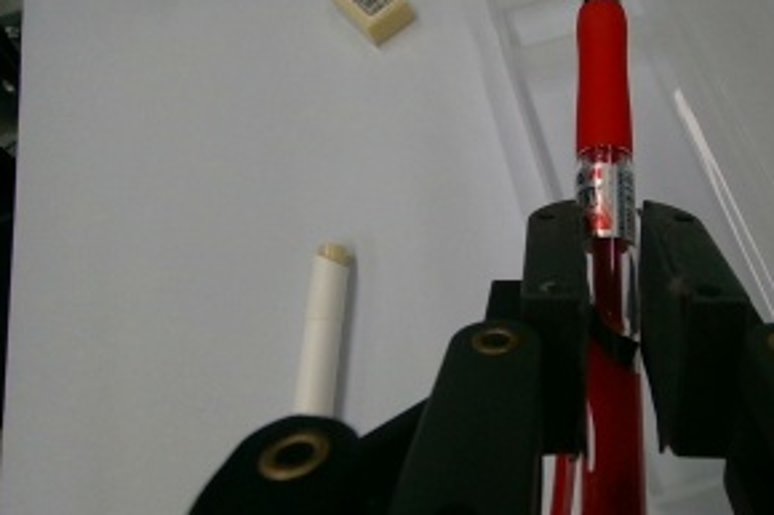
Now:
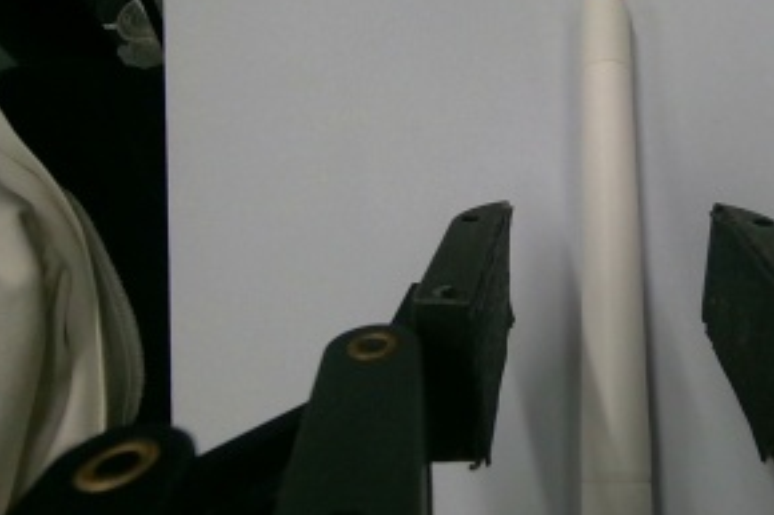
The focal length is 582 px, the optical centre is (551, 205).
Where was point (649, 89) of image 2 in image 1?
[359, 326]
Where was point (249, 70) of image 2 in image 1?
[76, 311]
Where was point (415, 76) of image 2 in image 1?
[197, 315]
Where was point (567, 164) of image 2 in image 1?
[294, 389]
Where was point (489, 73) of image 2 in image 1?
[250, 313]
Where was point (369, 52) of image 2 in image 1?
[167, 294]
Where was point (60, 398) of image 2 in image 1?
out of view
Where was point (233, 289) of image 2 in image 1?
[46, 498]
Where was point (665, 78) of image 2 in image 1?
[371, 317]
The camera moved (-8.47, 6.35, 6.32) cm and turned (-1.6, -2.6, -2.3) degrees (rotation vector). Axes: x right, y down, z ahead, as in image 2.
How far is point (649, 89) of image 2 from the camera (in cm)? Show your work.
Same point in image 1: (359, 326)
Lens distortion: small
With the camera's turn undone = (359, 326) rotated by (1.6, 2.6, 2.3) degrees = (385, 300)
Disparity in x = 385 − 649 = -264 px
Pixels from centre = 385 − 551 = -166 px
Depth = (focal length × move right − pixels from centre × move ahead) ÷ disparity = (582 × (-8.47) − (-166) × 6.32) ÷ (-264) = (-4929.54 − (-1049.12)) ÷ (-264) = -3880.42 ÷ (-264) = 14.7 cm
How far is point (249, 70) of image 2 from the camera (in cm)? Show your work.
Same point in image 1: (76, 311)
Lens distortion: small
With the camera's turn undone = (76, 311) rotated by (1.6, 2.6, 2.3) degrees = (117, 273)
Disparity in y = 273 − 70 = 203 px
Pixels from centre = 273 − 205 = 68 px
Depth = (focal length × move down − pixels from centre × move ahead) ÷ disparity = (582 × 6.35 − 68 × 6.32) ÷ 203 = (3695.7 − 429.76) ÷ 203 = 3265.94 ÷ 203 = 16.1 cm
